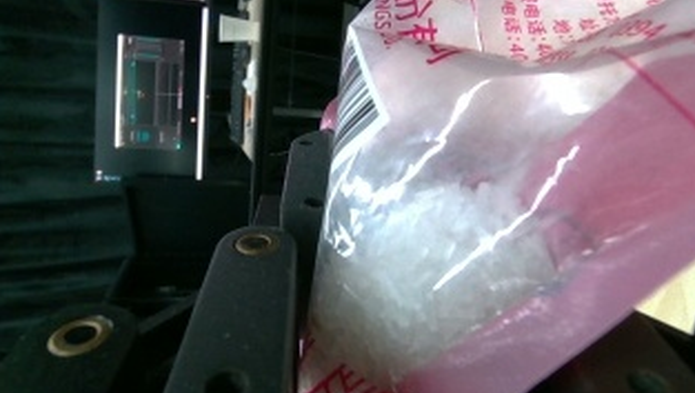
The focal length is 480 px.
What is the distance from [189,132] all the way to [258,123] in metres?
0.544

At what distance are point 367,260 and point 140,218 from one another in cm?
181.9

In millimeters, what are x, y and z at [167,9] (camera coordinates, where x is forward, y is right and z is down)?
(1558, -597, -619)

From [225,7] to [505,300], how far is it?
178.5 cm

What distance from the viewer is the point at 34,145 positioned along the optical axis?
5.893 ft

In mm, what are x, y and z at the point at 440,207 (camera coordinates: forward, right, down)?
(68, 13, 2)

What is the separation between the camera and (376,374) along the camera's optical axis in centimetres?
7.5

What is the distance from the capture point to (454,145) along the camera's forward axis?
0.071m

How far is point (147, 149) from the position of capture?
63.32 inches

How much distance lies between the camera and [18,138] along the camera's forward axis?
178.1 centimetres

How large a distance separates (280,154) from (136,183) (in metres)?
0.520

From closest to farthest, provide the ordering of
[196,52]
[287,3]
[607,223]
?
[607,223] < [196,52] < [287,3]

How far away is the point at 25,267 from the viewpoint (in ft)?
6.084

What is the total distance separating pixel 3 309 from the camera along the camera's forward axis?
1.857 m

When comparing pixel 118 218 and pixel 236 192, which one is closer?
pixel 236 192

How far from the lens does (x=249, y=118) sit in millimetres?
1345

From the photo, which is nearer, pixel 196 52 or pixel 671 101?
pixel 671 101

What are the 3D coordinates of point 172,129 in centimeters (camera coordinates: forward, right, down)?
(161.6, -59.5, -22.6)

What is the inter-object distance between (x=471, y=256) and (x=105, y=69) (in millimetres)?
1738

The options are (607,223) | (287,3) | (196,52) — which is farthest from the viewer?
(287,3)

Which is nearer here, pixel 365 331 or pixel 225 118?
pixel 365 331

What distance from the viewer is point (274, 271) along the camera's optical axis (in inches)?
2.85

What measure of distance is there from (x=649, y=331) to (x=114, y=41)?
175.7cm
